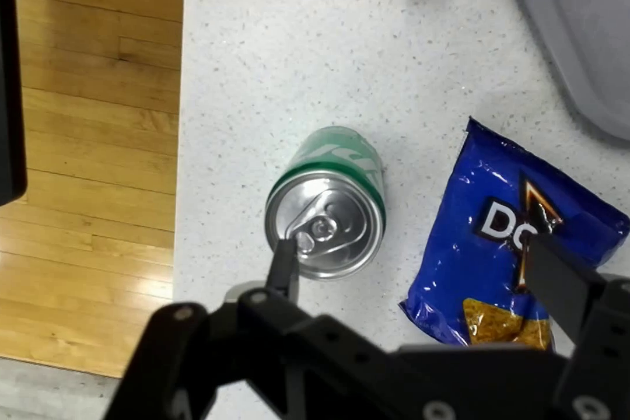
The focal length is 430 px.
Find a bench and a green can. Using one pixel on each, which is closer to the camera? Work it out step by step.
Bench: pixel (236, 104), depth ≈ 28.0 cm
Green can: pixel (329, 198), depth ≈ 18.7 cm
Depths: 18.7 < 28.0
Closer to the camera: green can
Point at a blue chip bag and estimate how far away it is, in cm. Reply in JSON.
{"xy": [475, 251], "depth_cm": 26.1}
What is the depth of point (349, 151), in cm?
21.3
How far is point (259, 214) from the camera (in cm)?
30.5
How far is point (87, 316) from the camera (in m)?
1.424
